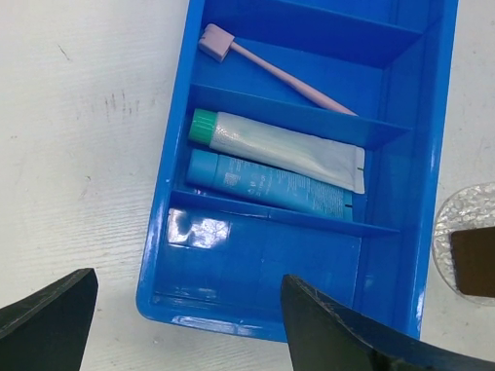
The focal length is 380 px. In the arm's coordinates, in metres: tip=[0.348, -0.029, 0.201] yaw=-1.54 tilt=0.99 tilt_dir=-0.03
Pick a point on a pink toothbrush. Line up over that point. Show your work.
Pink toothbrush: pixel (215, 43)
Where the gripper would land: (175, 278)
Error right in the image ≈ 0.031 m
Error up in the image ≈ 0.206 m
Image right, in the arm's axes = (cos(yaw), sin(yaw)) = (cos(-1.54), sin(-1.54)) = (0.031, -1.000)
Image up, in the arm's axes = (-sin(yaw), cos(yaw)) = (1.000, 0.031)
Move = error right × image right + error up × image up = 0.031 × (0.031, -1.000) + 0.206 × (1.000, 0.031) = (0.207, -0.025) m
New position = tip + move = (0.348, -0.029) + (0.207, -0.025) = (0.555, -0.054) m
Distance to move = √(0.207² + (-0.025)²) = 0.209 m
Lined up to begin with (within 0.02 m)? 0.209 ≥ 0.02, so no
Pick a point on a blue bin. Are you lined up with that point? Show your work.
Blue bin: pixel (219, 254)
Where the gripper would land: (175, 278)
Error right in the image ≈ 0.039 m
Error up in the image ≈ 0.022 m
Image right, in the arm's axes = (cos(yaw), sin(yaw)) = (cos(-1.54), sin(-1.54)) = (0.031, -1.000)
Image up, in the arm's axes = (-sin(yaw), cos(yaw)) = (1.000, 0.031)
Move = error right × image right + error up × image up = 0.039 × (0.031, -1.000) + 0.022 × (1.000, 0.031) = (0.023, -0.038) m
New position = tip + move = (0.348, -0.029) + (0.023, -0.038) = (0.371, -0.067) m
Distance to move = √(0.023² + (-0.038)²) = 0.044 m
Lined up (within 0.02 m)? 0.044 ≥ 0.02, so no
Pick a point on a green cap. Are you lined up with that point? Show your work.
Green cap: pixel (205, 120)
Where the gripper would land: (175, 278)
Error right in the image ≈ 0.021 m
Error up in the image ≈ 0.128 m
Image right, in the arm's axes = (cos(yaw), sin(yaw)) = (cos(-1.54), sin(-1.54)) = (0.031, -1.000)
Image up, in the arm's axes = (-sin(yaw), cos(yaw)) = (1.000, 0.031)
Move = error right × image right + error up × image up = 0.021 × (0.031, -1.000) + 0.128 × (1.000, 0.031) = (0.129, -0.017) m
New position = tip + move = (0.348, -0.029) + (0.129, -0.017) = (0.477, -0.046) m
Distance to move = √(0.129² + (-0.017)²) = 0.130 m
Lined up (within 0.02 m)? 0.130 ≥ 0.02, so no
